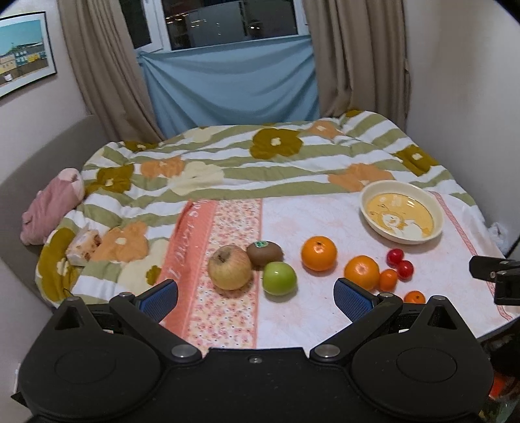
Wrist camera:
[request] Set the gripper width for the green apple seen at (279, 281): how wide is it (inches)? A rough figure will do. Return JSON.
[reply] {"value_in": 2}
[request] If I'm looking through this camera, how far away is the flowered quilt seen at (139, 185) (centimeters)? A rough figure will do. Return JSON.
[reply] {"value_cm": 103}
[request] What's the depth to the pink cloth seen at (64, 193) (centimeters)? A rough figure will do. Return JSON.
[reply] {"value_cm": 79}
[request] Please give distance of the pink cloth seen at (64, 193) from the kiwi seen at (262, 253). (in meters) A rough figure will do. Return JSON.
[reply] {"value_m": 0.94}
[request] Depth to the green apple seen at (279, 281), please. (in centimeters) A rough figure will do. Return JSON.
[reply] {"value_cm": 35}
